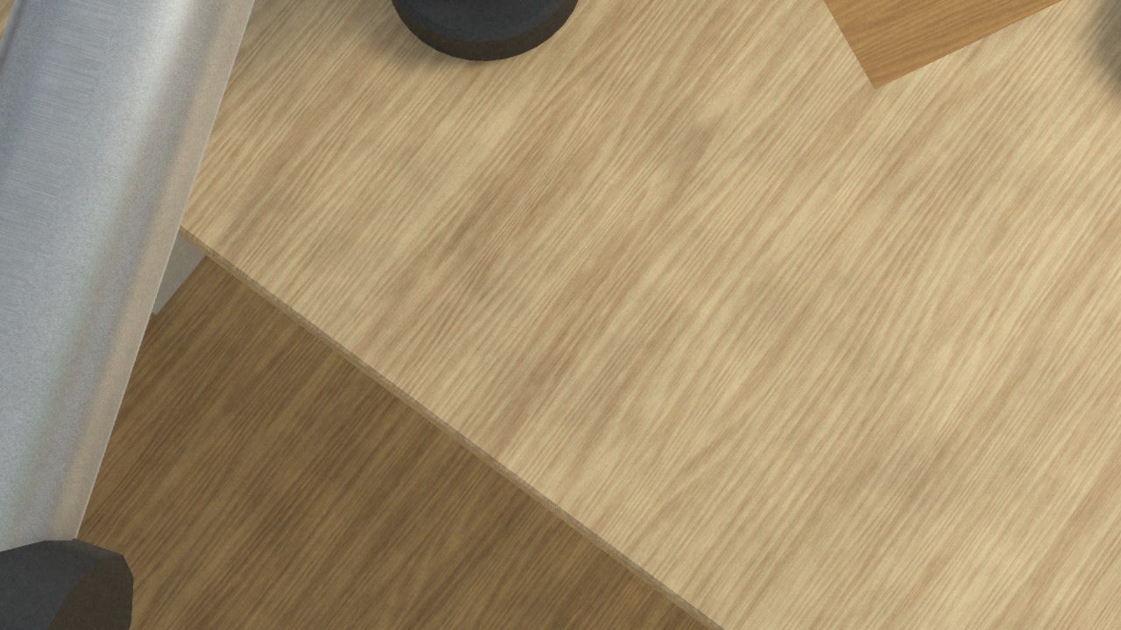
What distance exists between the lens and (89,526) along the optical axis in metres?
1.63

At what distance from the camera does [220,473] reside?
1.64 m

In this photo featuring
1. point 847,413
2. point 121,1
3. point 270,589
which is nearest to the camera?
point 121,1

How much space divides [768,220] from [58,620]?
0.59m

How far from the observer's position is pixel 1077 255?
1021 mm

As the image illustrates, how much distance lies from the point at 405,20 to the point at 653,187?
17.0cm

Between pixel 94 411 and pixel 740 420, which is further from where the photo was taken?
pixel 740 420

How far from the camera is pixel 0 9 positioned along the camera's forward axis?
108.4 centimetres

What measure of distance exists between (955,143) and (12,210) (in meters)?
0.64

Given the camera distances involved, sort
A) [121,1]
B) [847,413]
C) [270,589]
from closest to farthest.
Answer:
[121,1], [847,413], [270,589]

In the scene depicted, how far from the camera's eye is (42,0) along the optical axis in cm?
54.4

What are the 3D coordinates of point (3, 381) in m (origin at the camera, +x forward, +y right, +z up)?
(0.526, -0.156, -0.019)

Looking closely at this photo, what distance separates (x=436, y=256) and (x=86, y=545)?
50.0 cm

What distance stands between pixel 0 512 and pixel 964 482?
1.954ft

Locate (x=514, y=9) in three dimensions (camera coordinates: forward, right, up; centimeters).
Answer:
(103.3, -2.5, 16.9)

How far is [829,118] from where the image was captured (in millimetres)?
1047

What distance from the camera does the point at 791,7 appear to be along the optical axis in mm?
1065

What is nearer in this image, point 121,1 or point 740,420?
point 121,1

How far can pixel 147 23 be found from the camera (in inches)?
21.30

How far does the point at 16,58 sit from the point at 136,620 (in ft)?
3.73

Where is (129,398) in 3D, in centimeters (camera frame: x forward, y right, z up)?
(166.1, -38.2, -7.4)

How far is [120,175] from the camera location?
0.54 m

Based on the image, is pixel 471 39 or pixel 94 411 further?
pixel 471 39
